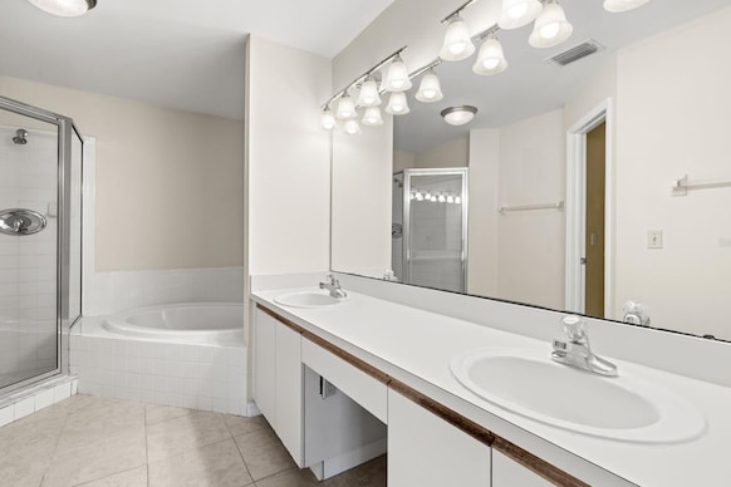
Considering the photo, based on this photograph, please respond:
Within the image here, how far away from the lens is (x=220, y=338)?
87.9 inches

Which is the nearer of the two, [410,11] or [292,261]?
[410,11]

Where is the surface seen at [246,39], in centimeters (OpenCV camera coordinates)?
(-73, -125, 213)

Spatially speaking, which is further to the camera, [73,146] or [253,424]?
[73,146]

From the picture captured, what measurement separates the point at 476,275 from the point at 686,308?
61 centimetres

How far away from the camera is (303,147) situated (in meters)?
2.25

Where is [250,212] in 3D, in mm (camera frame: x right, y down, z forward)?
(-685, -183, 2076)

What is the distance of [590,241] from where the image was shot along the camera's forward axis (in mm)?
1027

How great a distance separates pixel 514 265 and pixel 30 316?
3085 mm

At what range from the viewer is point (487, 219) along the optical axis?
1.32 m

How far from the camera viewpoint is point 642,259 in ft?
2.94

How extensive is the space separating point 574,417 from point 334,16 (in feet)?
6.89

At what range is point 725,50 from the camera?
746 mm

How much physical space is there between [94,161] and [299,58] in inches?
78.3

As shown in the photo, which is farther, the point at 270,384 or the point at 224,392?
the point at 224,392

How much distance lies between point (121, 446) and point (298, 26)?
2.46 meters

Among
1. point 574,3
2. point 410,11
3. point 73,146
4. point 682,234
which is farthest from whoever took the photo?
point 73,146

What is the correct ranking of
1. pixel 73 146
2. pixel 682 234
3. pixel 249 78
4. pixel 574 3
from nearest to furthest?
pixel 682 234, pixel 574 3, pixel 249 78, pixel 73 146

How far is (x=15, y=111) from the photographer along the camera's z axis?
2147 millimetres

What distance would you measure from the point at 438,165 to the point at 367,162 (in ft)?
2.04

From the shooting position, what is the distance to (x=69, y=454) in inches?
67.2

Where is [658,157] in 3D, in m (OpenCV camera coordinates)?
(0.71, -0.21, 0.85)

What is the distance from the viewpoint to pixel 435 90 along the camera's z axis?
5.08 feet
